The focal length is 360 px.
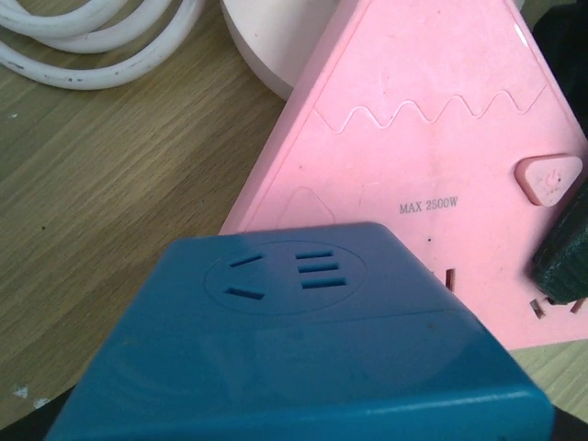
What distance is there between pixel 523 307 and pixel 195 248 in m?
0.10

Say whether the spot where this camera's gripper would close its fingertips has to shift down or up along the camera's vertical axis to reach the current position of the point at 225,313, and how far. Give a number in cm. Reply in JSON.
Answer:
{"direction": "up", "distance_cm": 1.9}

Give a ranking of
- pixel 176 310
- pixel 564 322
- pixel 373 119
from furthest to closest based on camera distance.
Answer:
pixel 564 322, pixel 373 119, pixel 176 310

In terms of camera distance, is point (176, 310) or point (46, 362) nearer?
point (176, 310)

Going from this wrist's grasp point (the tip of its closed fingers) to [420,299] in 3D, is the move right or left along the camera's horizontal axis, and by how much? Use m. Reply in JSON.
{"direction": "right", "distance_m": 0.021}

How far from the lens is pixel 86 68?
0.14 m

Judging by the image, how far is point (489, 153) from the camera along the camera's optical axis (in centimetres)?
9.0

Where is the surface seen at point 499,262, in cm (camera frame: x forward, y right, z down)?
(10.0, 5.8, 1.1)

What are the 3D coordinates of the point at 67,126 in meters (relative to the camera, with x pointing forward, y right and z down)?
(0.139, -0.088, -0.038)

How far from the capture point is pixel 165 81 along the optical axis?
0.14 metres

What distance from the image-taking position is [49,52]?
5.56 inches

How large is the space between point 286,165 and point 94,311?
9.9cm

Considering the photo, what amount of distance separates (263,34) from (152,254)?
0.286 ft

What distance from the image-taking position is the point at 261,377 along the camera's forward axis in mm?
48

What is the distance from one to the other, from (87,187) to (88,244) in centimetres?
2.2

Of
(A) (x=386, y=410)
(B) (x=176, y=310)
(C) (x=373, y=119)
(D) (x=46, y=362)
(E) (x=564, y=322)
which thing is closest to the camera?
(A) (x=386, y=410)

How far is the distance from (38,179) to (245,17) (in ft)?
0.32

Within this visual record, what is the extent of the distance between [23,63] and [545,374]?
0.24m

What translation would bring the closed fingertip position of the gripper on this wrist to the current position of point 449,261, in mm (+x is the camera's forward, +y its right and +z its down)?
(3, 42, -24)

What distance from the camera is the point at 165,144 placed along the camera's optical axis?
0.14 metres

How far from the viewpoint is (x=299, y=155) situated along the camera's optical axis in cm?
8.7

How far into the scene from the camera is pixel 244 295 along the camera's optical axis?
0.07 metres

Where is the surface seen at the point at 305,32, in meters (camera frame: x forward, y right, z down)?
(0.114, 0.004, -0.061)

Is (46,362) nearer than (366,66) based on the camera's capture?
No

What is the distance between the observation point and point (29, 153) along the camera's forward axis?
0.451 ft

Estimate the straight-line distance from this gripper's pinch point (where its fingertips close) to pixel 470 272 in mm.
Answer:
53

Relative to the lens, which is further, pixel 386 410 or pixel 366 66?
pixel 366 66
